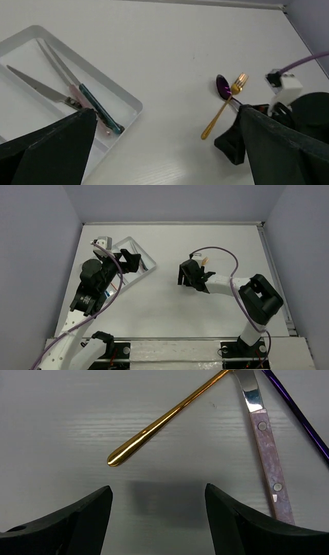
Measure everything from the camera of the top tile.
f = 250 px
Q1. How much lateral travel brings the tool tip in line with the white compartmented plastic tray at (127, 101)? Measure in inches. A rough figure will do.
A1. Roughly 3 in to the left for the white compartmented plastic tray at (127, 101).

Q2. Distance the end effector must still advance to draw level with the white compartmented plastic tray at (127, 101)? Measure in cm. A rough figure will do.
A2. About 19 cm along the axis.

